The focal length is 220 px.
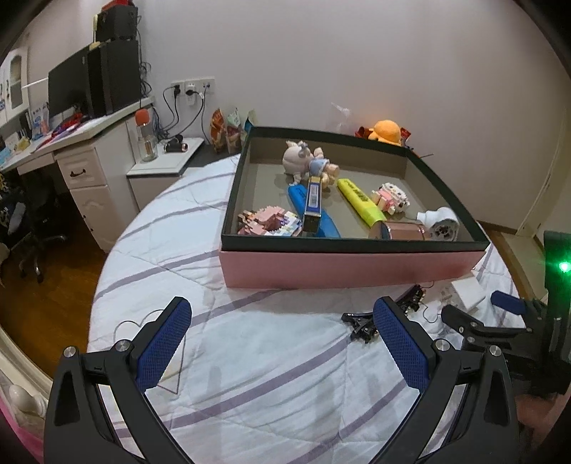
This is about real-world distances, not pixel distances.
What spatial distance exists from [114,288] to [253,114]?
107.8cm

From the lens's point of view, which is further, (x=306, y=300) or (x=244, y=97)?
(x=244, y=97)

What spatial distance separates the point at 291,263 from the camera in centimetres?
15.8

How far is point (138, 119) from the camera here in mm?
737

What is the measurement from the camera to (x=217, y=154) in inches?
40.76

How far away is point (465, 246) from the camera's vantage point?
0.525 feet

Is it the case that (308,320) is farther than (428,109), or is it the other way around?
(428,109)

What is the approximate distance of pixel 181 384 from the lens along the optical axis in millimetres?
114

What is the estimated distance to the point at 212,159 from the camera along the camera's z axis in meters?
1.000

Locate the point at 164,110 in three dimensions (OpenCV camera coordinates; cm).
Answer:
(-64.9, -70.3, 96.6)

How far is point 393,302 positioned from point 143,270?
20.1 centimetres

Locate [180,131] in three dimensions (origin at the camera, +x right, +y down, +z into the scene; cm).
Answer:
(-57.4, -59.6, 106.6)

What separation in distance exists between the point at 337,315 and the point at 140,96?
128.8cm

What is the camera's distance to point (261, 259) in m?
0.154

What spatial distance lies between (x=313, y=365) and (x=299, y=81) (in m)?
1.156

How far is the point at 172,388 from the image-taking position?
0.110 m

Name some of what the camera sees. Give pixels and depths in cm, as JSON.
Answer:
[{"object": "quilt", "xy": [250, 375], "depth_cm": 12.7}]

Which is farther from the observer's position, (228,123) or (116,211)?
(228,123)
